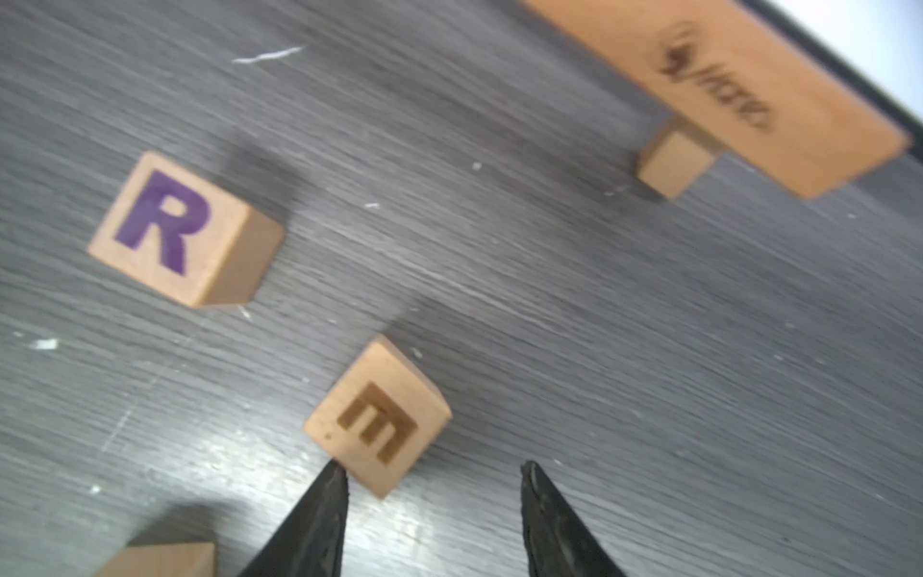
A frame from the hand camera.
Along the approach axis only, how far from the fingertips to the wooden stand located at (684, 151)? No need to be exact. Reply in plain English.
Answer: 6 cm or so.
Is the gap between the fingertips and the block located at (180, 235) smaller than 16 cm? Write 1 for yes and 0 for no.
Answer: 1
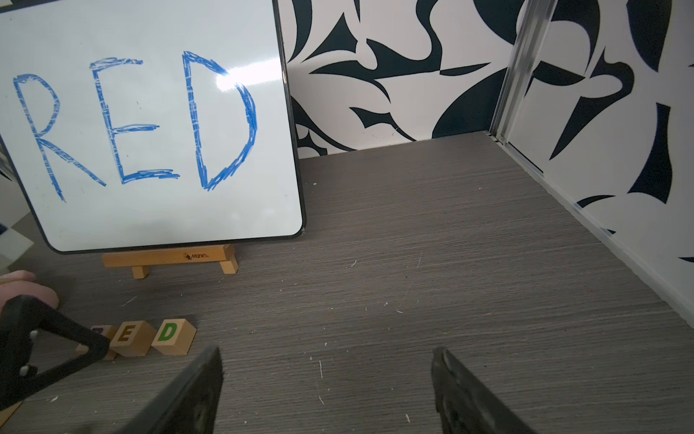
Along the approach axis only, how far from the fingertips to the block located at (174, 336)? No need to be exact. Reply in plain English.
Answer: 14 cm or so.
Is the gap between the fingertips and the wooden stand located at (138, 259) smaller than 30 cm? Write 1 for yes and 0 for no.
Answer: 0
